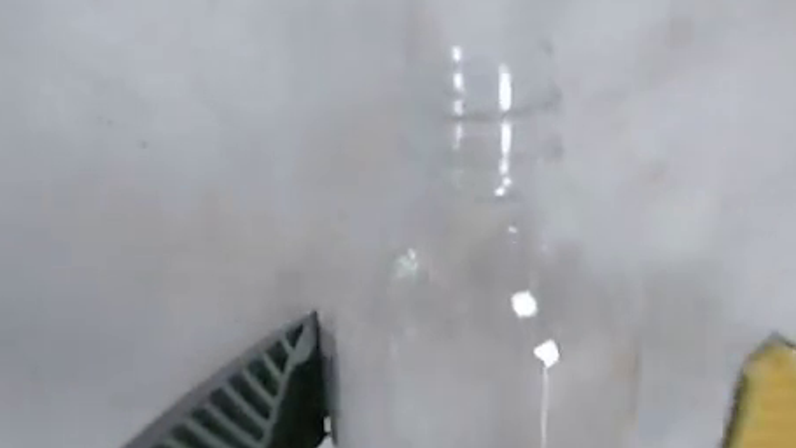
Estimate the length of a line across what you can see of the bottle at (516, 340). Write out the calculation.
Real size ~ 4.7 cm
Endpoints: (343, 340), (630, 340)
Size in pixels = 630 - 343 = 287 px
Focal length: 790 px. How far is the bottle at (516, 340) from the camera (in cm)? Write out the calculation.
Distance = focal length * real size / size in pixels = 790 * 4.7 / 287 = 12.9 cm
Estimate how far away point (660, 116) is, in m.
0.119
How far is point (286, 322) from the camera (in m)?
0.131
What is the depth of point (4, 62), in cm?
11.8
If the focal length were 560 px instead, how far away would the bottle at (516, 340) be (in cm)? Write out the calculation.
Distance = focal length * real size / size in pixels = 560 * 4.7 / 287 = 9.2 cm
